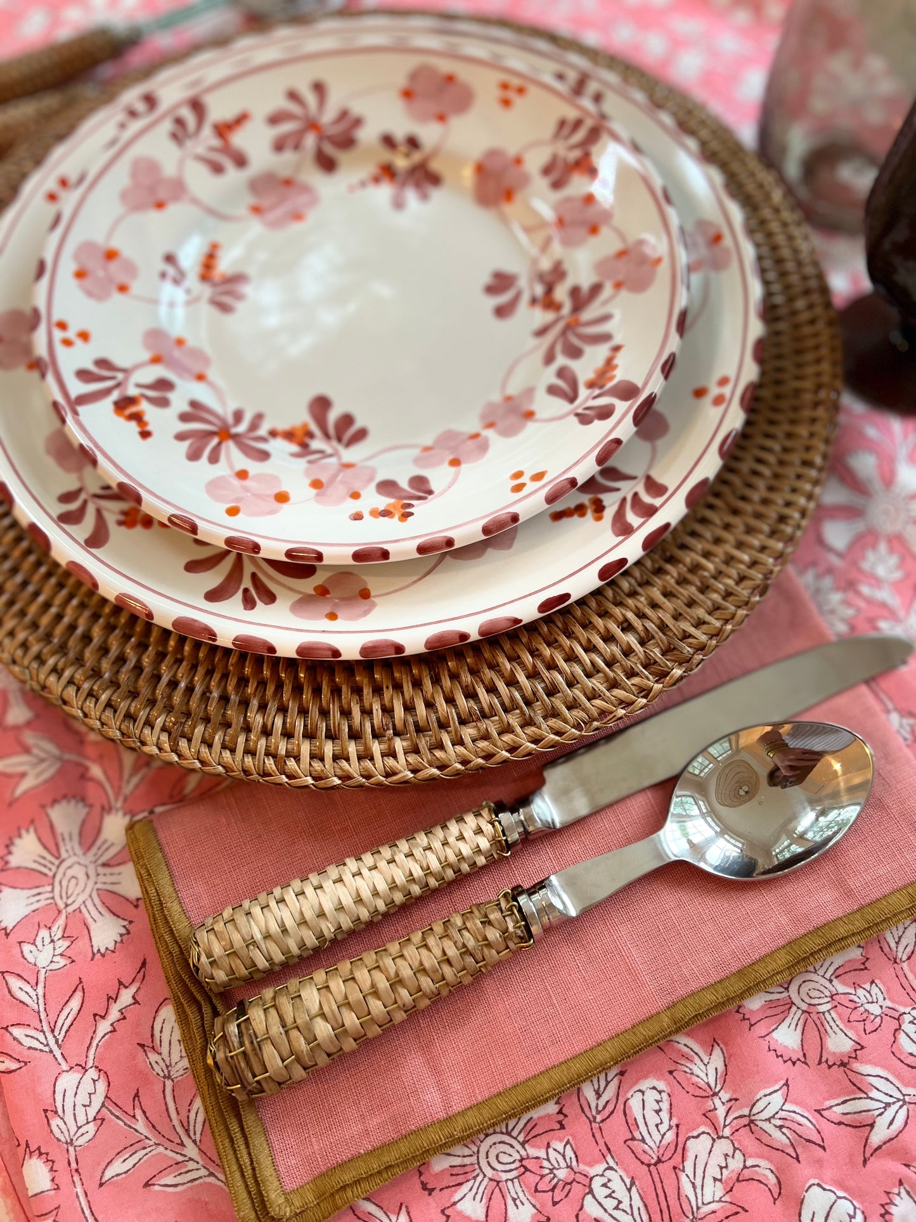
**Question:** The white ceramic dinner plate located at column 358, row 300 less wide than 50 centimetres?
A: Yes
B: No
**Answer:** A

